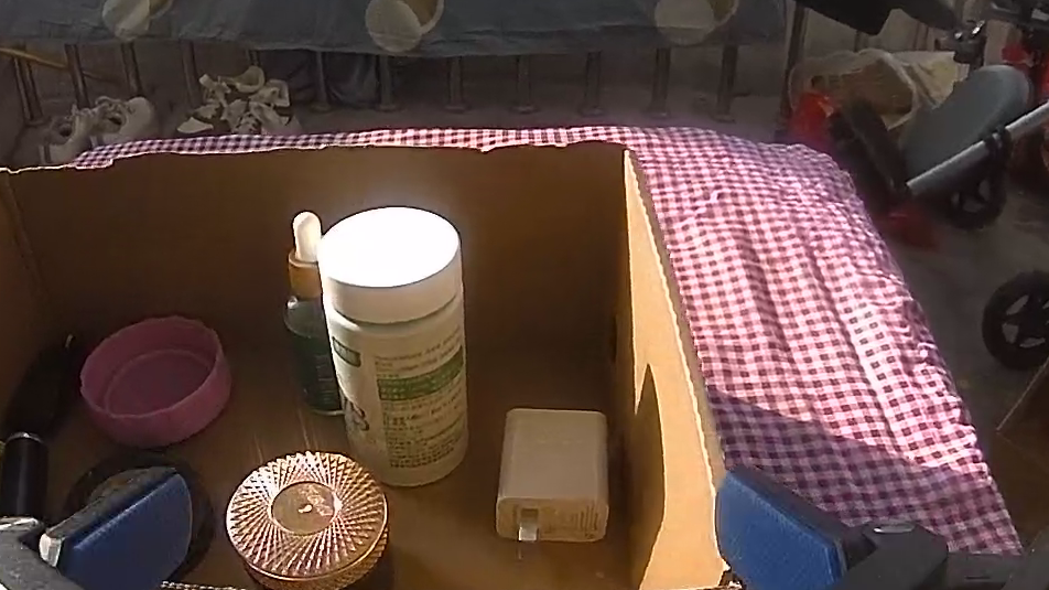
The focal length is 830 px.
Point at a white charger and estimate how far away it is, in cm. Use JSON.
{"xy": [553, 472], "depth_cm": 29.2}
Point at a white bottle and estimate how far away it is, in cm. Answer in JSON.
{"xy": [402, 343], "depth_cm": 27.5}
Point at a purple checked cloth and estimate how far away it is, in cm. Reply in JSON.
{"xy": [793, 277], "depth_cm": 41.8}
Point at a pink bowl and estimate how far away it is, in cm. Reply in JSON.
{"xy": [154, 382], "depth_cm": 36.2}
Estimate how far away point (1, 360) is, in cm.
34.2
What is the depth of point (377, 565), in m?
0.27
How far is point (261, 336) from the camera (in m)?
0.38
